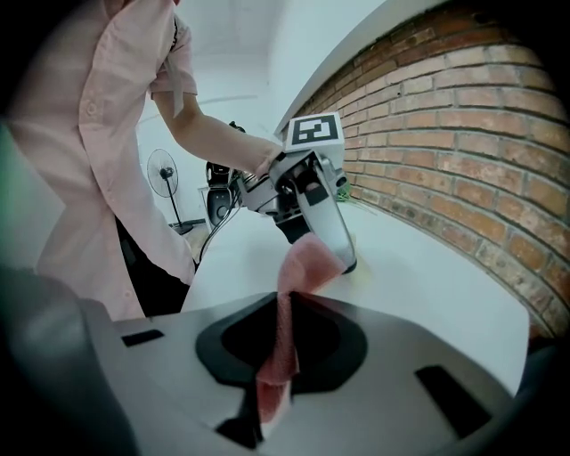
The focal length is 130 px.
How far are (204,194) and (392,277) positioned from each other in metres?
1.92

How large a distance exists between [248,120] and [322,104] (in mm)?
1650

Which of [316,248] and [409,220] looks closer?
[316,248]

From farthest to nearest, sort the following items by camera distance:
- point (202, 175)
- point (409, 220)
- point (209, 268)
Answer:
1. point (202, 175)
2. point (409, 220)
3. point (209, 268)

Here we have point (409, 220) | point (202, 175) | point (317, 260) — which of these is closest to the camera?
point (317, 260)

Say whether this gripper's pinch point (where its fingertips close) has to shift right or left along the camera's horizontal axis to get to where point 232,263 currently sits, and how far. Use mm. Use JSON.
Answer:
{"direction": "left", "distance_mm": 98}

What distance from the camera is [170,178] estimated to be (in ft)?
5.55

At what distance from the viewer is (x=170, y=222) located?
6.540 feet

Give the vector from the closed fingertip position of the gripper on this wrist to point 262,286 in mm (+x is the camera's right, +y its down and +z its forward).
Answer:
(-31, 42, 90)

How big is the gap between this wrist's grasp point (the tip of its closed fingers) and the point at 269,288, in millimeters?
99

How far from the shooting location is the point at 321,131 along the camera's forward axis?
125 mm

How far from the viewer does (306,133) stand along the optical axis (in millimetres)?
129

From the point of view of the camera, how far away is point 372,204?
0.51 m

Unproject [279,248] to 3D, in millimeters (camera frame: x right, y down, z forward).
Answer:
(-17, 52, 288)

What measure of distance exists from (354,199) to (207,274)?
656 millimetres

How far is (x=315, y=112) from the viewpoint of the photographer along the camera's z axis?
0.81m

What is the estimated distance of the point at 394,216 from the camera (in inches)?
16.19

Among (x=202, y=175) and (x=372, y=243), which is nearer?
(x=372, y=243)

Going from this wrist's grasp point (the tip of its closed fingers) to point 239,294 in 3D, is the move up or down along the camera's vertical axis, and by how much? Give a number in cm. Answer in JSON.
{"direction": "down", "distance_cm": 5.0}

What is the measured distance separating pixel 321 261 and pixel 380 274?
0.556 ft

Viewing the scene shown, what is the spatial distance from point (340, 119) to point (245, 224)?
72.6 centimetres

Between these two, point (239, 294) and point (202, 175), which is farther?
point (202, 175)

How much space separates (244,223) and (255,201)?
0.27 meters

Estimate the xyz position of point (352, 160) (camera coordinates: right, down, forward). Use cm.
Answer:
(32.1, -31.6, 58.6)

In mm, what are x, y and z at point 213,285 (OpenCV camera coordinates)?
(-120, 99, 193)

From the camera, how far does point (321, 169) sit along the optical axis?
0.13m

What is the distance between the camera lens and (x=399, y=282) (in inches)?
6.94
